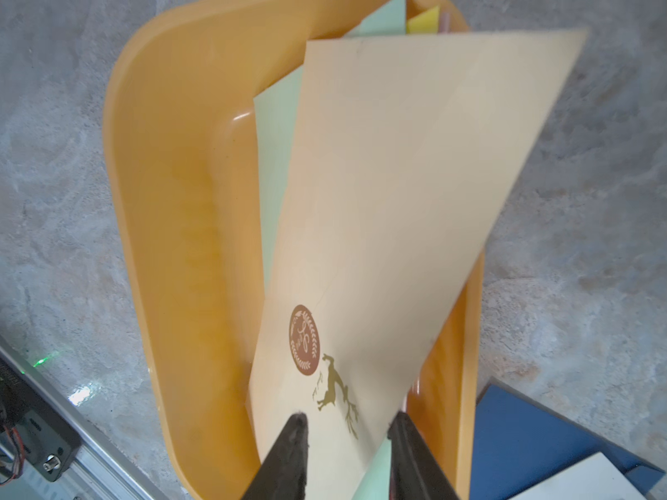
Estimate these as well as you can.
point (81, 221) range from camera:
24.6cm
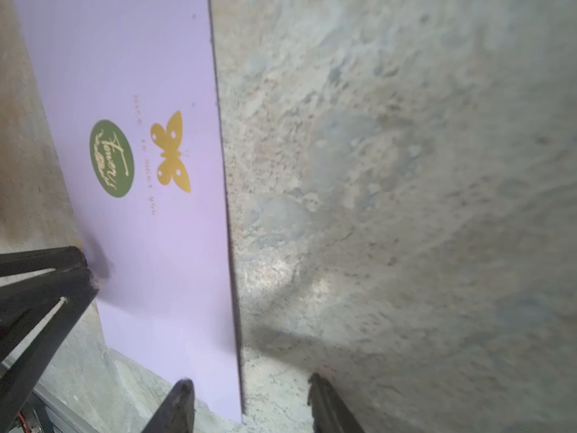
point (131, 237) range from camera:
12.1cm
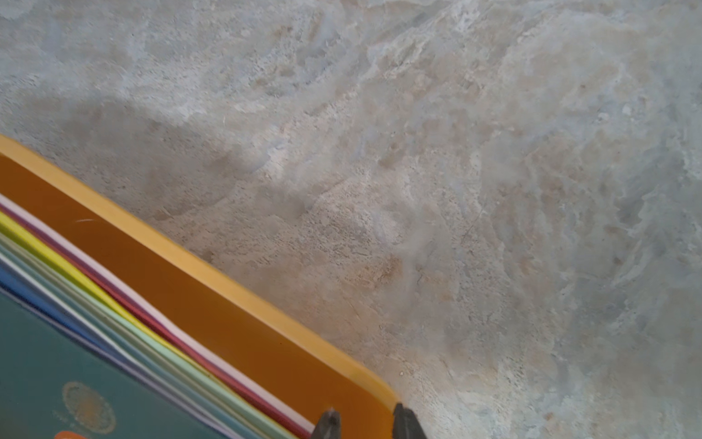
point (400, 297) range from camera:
17.4cm
